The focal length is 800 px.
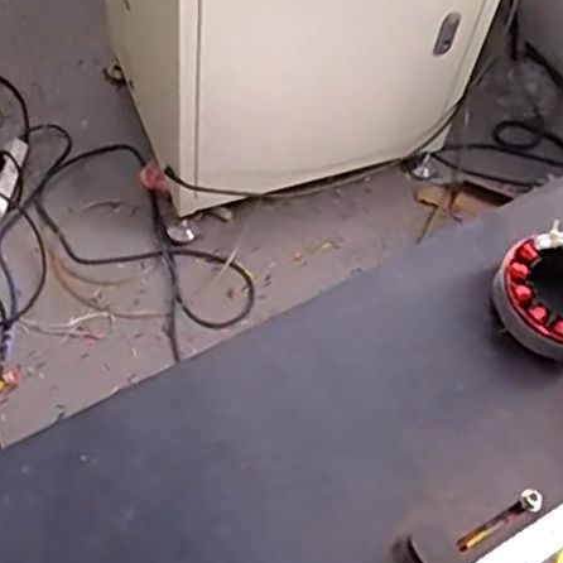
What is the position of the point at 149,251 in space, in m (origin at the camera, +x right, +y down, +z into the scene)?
(-0.248, -0.057, 1.499)

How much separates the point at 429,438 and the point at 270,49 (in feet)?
2.643

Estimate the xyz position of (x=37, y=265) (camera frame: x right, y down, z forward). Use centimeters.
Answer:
(-45.6, -3.0, 148.2)

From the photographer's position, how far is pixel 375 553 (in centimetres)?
49.1

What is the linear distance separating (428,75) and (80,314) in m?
0.737

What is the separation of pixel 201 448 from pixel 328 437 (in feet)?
0.264

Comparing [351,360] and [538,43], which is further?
[538,43]

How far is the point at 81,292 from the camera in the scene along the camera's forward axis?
1.463 metres

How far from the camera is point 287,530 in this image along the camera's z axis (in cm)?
49.5

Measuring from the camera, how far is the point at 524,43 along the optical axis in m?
1.804

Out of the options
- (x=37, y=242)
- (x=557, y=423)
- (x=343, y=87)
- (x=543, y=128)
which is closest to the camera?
(x=557, y=423)

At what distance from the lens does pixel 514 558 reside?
0.437 metres

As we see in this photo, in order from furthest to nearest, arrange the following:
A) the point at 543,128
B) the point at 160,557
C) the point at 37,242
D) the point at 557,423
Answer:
the point at 543,128 > the point at 37,242 > the point at 557,423 > the point at 160,557

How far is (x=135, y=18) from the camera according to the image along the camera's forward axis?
4.658ft

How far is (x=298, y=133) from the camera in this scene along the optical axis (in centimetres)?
136.0

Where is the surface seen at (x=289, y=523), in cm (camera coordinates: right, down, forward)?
(0.4, 14.2, 49.7)

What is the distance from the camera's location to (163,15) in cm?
137.2

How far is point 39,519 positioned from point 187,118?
0.856m

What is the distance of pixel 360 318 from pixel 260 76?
756 mm

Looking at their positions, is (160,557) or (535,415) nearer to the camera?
(160,557)

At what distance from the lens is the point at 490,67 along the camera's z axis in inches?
66.84

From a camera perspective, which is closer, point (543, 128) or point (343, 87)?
point (343, 87)

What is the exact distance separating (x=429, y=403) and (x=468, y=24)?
2.962ft
